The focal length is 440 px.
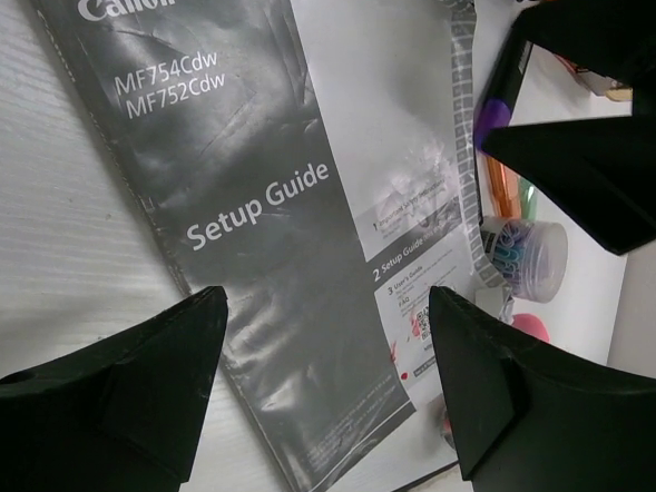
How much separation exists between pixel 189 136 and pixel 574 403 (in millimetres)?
147

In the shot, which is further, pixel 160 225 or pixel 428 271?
pixel 428 271

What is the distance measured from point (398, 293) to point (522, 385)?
17.3cm

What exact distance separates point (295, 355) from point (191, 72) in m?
0.132

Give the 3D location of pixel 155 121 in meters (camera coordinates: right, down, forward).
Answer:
(-0.060, -0.043, 0.153)

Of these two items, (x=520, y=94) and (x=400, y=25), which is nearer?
(x=400, y=25)

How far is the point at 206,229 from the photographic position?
171mm

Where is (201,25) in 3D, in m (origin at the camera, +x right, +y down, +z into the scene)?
(-0.045, -0.078, 0.154)

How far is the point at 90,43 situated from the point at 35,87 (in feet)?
0.069

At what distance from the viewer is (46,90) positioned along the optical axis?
13.3 cm

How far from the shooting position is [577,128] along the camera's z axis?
166 millimetres

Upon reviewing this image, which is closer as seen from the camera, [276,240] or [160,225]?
[160,225]

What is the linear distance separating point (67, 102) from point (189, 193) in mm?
47

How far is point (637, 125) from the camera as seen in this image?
15.5cm

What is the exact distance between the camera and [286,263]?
0.197m

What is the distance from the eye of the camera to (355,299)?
0.734 feet

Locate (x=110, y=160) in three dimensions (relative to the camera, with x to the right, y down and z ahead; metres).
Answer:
(-0.073, -0.029, 0.147)

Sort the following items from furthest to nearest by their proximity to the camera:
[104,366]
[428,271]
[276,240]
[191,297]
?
[428,271] → [276,240] → [191,297] → [104,366]

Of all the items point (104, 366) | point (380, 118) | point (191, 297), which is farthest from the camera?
point (380, 118)

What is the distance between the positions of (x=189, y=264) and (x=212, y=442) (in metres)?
0.082

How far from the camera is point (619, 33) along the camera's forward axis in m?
0.217

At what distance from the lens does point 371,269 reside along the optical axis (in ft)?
0.743

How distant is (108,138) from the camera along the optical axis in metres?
0.144
